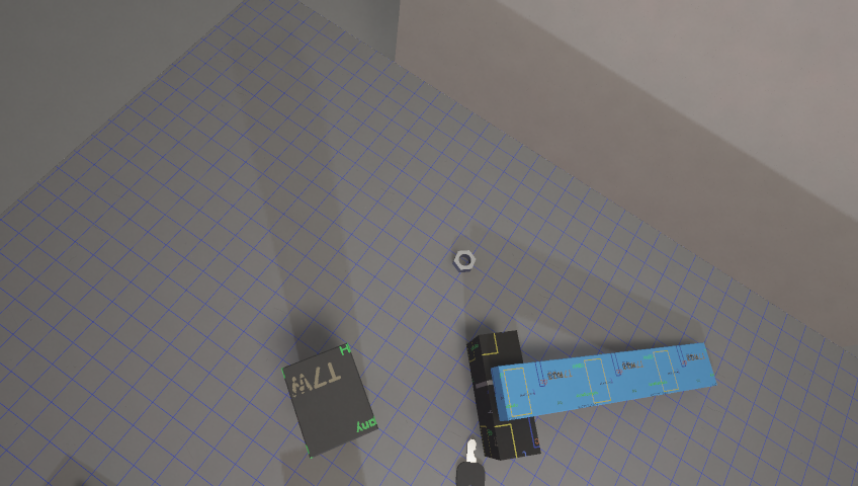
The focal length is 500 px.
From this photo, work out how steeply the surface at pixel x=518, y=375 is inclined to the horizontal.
16 degrees
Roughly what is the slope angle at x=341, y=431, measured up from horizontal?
0 degrees
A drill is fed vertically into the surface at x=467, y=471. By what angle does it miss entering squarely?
0 degrees
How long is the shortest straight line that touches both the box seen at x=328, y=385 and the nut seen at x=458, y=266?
13.5 cm
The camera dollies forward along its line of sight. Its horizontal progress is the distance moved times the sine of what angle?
21 degrees
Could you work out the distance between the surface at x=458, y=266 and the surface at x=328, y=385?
20.8 cm
